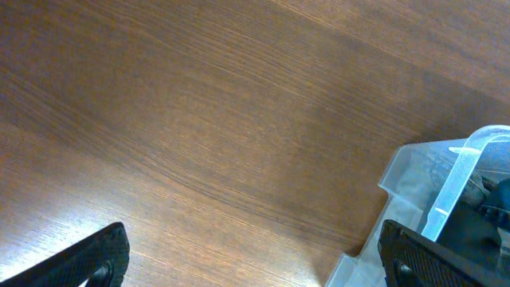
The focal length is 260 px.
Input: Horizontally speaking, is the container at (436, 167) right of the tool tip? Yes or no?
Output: yes
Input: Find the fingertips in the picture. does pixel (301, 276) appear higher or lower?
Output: lower
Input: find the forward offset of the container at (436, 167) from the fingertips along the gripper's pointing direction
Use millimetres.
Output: 159 millimetres
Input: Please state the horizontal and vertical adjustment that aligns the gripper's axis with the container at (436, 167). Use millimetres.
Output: 189 millimetres to the right; 67 millimetres down
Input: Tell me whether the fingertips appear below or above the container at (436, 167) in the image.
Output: below
